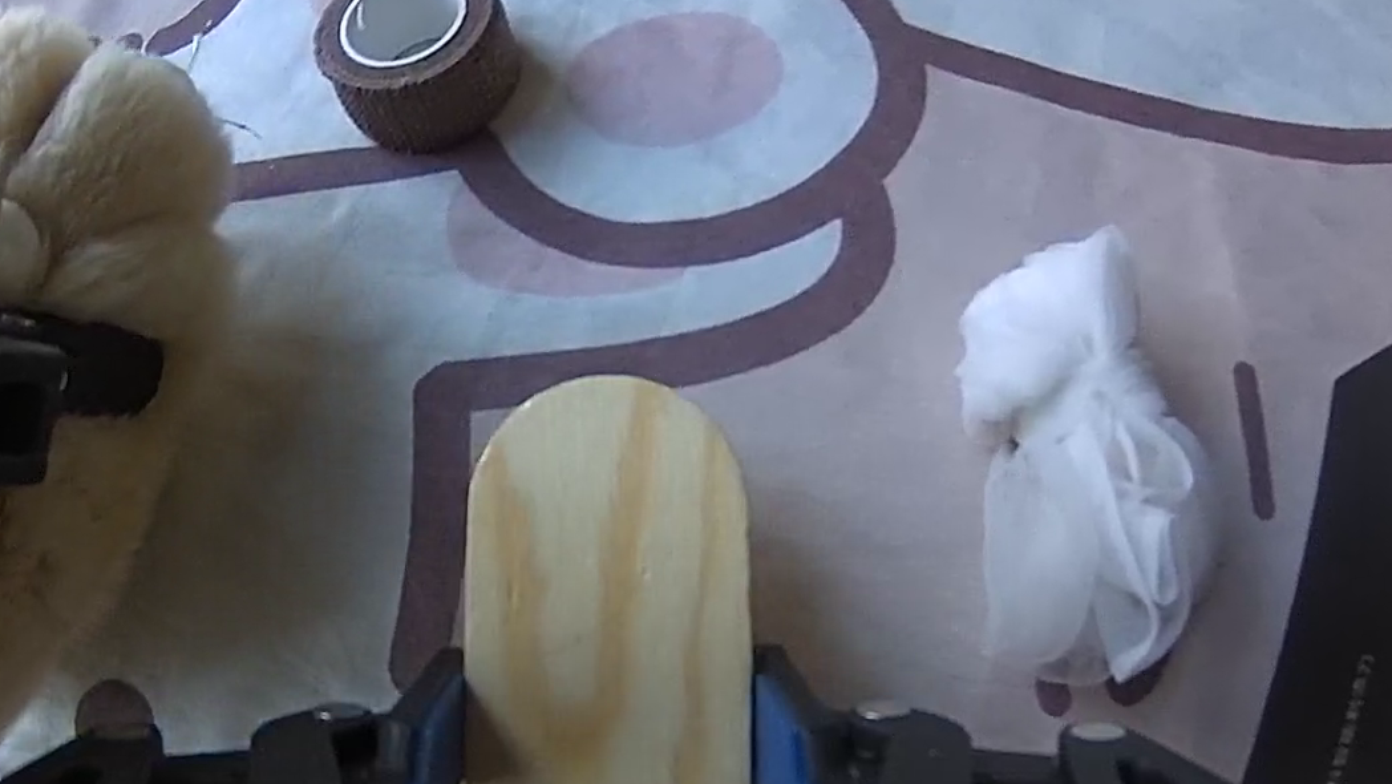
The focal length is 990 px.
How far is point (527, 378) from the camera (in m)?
0.18
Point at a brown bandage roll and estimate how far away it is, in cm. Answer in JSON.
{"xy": [421, 64], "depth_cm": 18.7}
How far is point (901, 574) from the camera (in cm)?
18.3
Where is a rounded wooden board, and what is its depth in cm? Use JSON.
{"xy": [607, 635], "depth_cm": 12.6}
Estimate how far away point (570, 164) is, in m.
0.20
